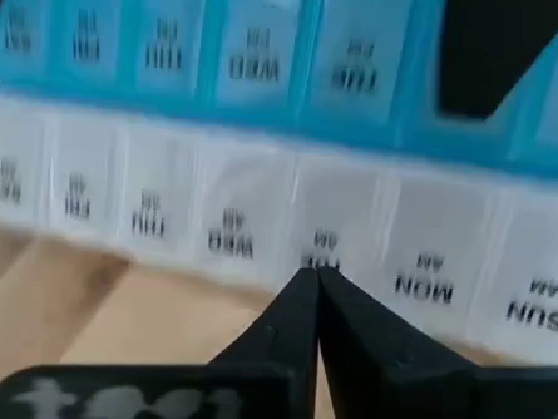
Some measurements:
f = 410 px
<question>Measure the spot at [424, 16] to the spot at [359, 225], straight line. Report lengths in metres.</question>
<answer>approx. 0.056 m</answer>
<question>Distance of the spot at [23, 415] from the lens? Report lengths in metres.</question>
<answer>approx. 0.035 m</answer>
<question>How far would I have to move to get from the spot at [344, 45] to the spot at [88, 285] in a straight line? Report lengths in metres.</question>
<answer>approx. 0.114 m</answer>
<question>which is nearer, the spot at [83, 311] or the spot at [344, 45]</question>
<answer>the spot at [344, 45]</answer>
<question>What depth would a depth sensor at the camera report for the spot at [88, 285]? Report lengths in metres.</question>
<answer>approx. 0.142 m</answer>
